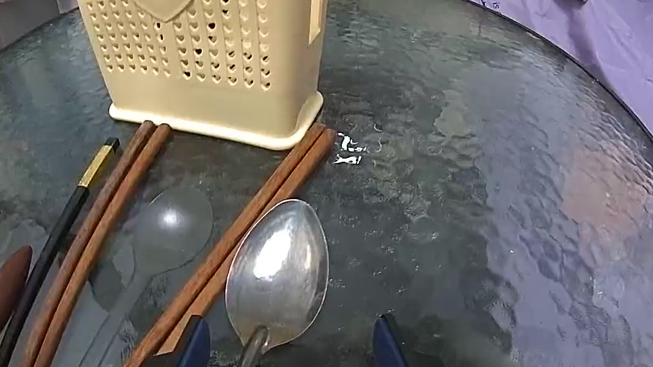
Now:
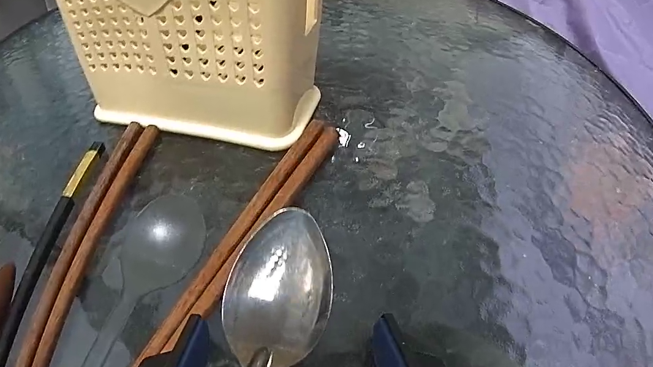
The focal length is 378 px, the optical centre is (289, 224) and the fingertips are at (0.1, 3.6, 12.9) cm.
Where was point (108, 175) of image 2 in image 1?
[122, 168]
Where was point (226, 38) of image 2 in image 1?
[237, 44]
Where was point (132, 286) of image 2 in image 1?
[142, 269]
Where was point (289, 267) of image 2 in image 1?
[290, 252]
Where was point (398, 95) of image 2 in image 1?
[397, 102]
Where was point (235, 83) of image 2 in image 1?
[244, 86]
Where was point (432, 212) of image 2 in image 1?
[424, 210]
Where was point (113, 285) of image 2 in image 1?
[124, 270]
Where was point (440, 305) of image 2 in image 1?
[429, 294]
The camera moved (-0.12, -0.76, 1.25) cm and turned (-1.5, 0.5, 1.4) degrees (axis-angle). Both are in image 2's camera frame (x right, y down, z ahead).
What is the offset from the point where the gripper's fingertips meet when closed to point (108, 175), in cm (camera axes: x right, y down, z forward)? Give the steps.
Same point in image 1: (122, 168)
Lens distortion: large, but it mostly cancels out here
Corrected for the turn = (122, 168) rotated by (1.5, -0.5, -1.4) degrees = (116, 162)
Shift in y = 162 - 175 = -13 px
Pixels from centre = 162 - 224 = -62 px
Depth = (focal length * move down - pixels from centre * move ahead) / shift = (378 * (-0.76) - (-62) * 1.25) / (-13) = (-287.28 - (-77.5)) / (-13) = -209.78 / (-13) = 16.1 cm
Right of the camera ~ -8.4 cm
Down from the camera ~ -2.3 cm
From the fingertips = (right, down, depth) - fingertips = (-8.4, -2.3, 16.1) - (0.1, 3.6, 12.9) = (-8.5, -5.9, 3.2) cm
Would the fingertips close on that exact spot? no
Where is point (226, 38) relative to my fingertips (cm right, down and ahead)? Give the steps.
Same point in image 1: (237, 44)
Lens distortion: too large to triangulate
Depth by eye ~ 14.4 cm
Right of the camera ~ -2.6 cm
Down from the camera ~ -7.8 cm
From the fingertips = (right, down, depth) - fingertips = (-2.6, -7.8, 14.4) - (0.1, 3.6, 12.9) = (-2.7, -11.4, 1.5) cm
Would the fingertips close on that exact spot? no
